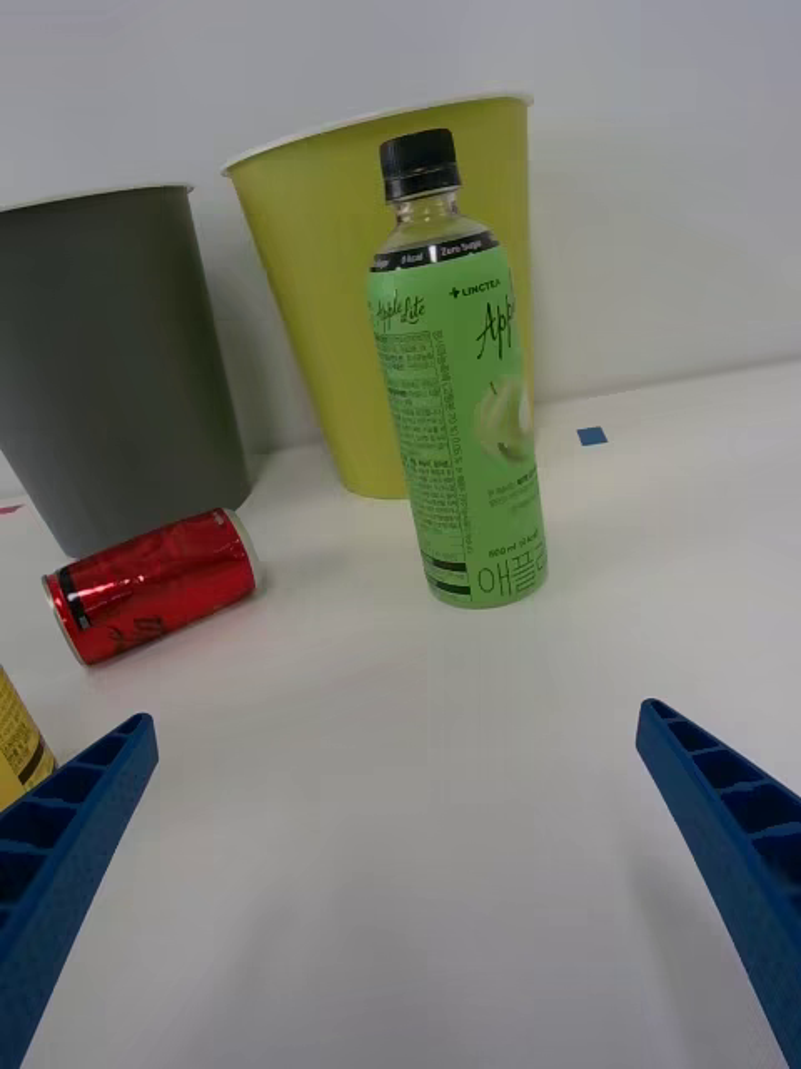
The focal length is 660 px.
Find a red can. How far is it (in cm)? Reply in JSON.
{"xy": [152, 587], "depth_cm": 34.3}
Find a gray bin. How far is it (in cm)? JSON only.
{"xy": [115, 361], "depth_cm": 41.6}
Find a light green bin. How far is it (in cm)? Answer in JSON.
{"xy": [317, 251], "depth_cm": 38.7}
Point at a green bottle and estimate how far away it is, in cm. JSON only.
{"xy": [461, 411], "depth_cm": 27.6}
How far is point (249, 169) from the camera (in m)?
0.380
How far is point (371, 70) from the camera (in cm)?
48.5
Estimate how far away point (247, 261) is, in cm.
55.3
